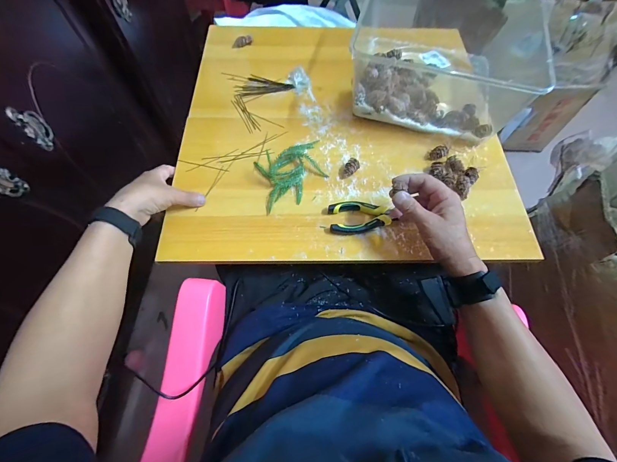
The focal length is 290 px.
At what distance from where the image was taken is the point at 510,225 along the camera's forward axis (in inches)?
18.54

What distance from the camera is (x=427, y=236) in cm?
38.4

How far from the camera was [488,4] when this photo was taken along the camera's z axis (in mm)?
785

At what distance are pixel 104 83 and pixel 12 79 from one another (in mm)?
223

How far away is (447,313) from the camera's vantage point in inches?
15.48

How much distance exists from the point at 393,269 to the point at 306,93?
0.39m

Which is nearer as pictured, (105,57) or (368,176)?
(368,176)

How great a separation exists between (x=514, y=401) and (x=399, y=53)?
2.136 feet

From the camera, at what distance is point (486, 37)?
0.82m

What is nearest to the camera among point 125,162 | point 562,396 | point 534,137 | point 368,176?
point 562,396

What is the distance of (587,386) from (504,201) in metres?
0.30

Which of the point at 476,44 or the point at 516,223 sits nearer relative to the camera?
the point at 516,223

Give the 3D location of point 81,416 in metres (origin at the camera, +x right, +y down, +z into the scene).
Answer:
(-0.202, 0.165, 0.260)

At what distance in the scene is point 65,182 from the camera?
0.57 metres

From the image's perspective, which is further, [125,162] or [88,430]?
[125,162]

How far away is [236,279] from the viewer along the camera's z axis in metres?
0.49

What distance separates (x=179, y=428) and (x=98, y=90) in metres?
0.71

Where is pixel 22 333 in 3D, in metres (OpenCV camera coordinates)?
(-0.272, 0.098, 0.278)

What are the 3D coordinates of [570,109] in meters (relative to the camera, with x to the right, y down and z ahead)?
(0.869, -0.403, 0.972)

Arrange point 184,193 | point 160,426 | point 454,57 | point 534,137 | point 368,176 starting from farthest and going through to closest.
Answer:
point 534,137 > point 454,57 > point 368,176 > point 184,193 > point 160,426

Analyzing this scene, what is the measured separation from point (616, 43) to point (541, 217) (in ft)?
2.39

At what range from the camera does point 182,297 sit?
0.42m

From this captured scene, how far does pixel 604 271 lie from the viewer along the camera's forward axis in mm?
472
